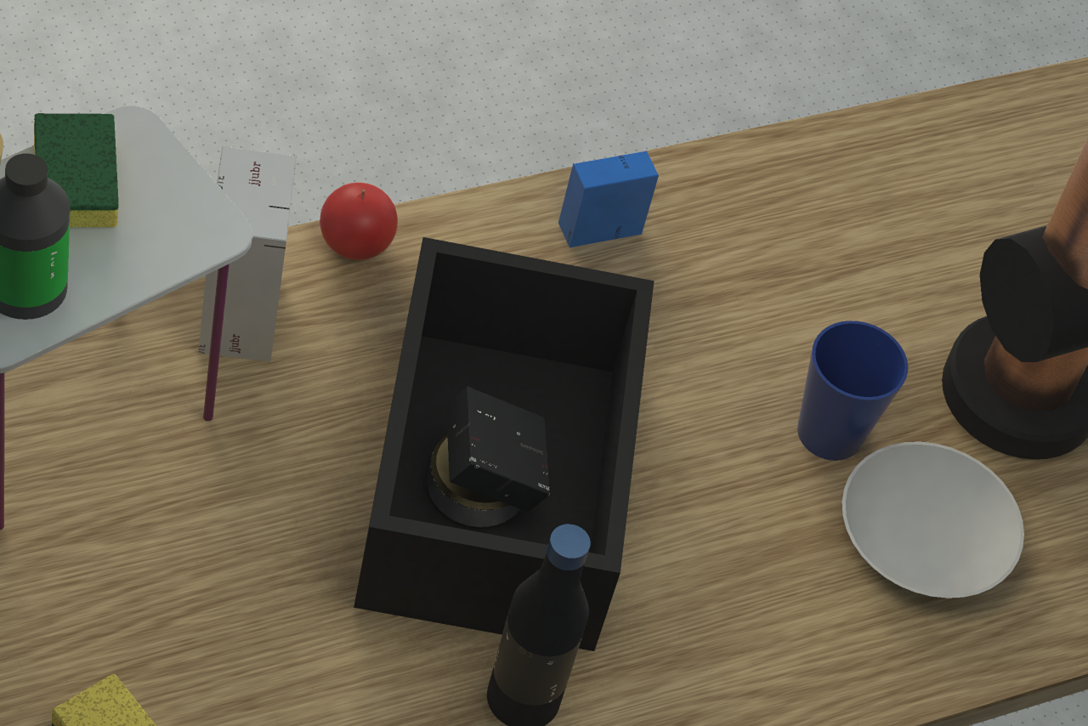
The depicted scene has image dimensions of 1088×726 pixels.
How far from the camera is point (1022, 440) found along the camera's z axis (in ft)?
7.967

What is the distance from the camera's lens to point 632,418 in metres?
2.261

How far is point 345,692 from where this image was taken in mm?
2204

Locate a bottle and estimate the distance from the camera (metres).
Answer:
[541, 635], 2.097 metres

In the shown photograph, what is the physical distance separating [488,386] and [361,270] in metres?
0.164

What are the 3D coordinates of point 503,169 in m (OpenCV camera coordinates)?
(-0.055, -0.264, 3.781)

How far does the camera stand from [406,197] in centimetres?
372.3

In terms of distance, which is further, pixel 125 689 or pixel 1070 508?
pixel 1070 508

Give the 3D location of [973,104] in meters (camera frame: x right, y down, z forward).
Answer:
(0.421, -0.254, 2.708)

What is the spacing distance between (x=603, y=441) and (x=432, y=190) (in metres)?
1.397

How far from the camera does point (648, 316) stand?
2.328m

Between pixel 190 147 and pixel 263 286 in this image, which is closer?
pixel 263 286

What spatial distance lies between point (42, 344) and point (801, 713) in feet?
2.248

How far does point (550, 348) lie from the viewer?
7.935 feet

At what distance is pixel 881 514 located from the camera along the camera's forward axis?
2.387 m

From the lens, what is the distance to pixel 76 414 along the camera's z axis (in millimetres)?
2323

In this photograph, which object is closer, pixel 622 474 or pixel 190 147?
pixel 622 474

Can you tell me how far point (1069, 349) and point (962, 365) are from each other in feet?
0.457
